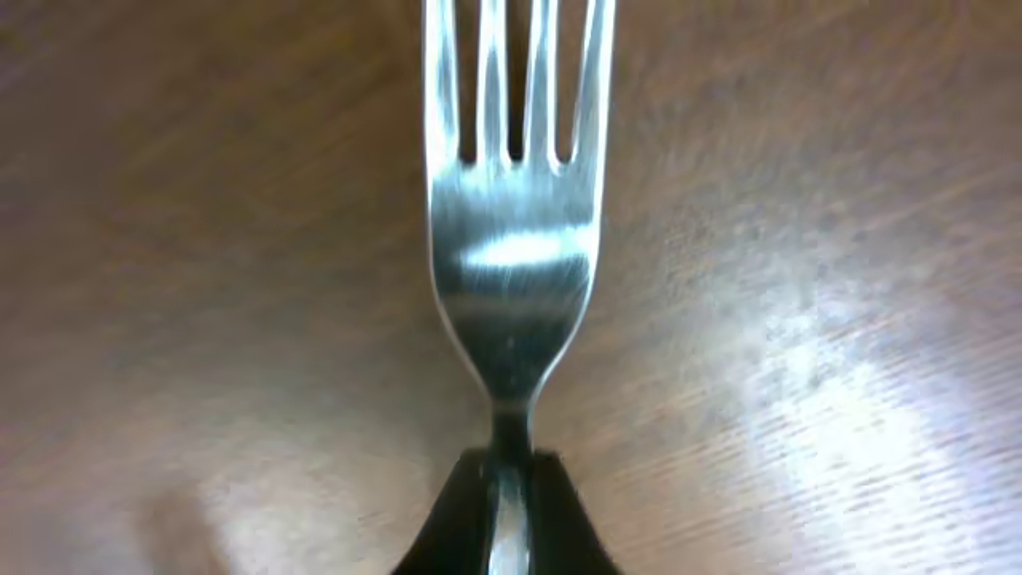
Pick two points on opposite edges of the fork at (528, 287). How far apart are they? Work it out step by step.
True span ≈ 2.7 cm
Opposite edges: (435, 287), (591, 287)
Span in pixels = 591 − 435 = 156 px
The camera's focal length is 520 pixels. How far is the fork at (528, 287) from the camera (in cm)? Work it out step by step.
Depth = focal length × true span / span in pixels = 520 × 2.7 / 156 = 9.0 cm
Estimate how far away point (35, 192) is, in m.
0.091
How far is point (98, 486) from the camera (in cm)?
11.6
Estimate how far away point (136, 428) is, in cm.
11.0
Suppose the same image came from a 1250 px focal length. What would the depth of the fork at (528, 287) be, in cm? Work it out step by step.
Depth = focal length × true span / span in pixels = 1250 × 2.7 / 156 = 21.6 cm
